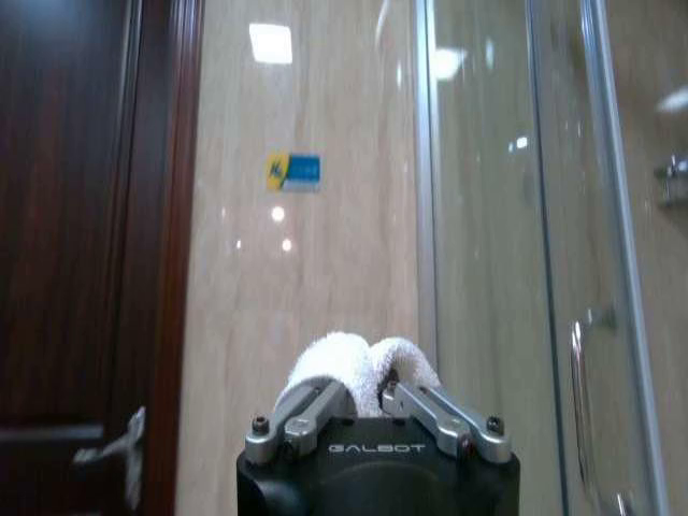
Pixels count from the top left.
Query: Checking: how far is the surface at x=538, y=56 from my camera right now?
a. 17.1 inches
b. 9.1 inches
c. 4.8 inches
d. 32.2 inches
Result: a
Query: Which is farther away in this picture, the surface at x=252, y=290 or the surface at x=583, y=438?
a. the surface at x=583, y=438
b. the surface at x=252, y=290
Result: b
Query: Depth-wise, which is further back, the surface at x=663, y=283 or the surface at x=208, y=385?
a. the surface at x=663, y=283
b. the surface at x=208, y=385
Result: a
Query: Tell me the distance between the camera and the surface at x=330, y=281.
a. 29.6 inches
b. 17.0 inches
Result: a
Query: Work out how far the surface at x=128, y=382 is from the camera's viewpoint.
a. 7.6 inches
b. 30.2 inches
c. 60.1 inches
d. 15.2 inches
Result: b
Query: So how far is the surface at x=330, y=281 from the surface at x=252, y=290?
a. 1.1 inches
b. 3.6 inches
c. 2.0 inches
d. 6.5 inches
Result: d
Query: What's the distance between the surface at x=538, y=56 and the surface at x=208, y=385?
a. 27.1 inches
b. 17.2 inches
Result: a
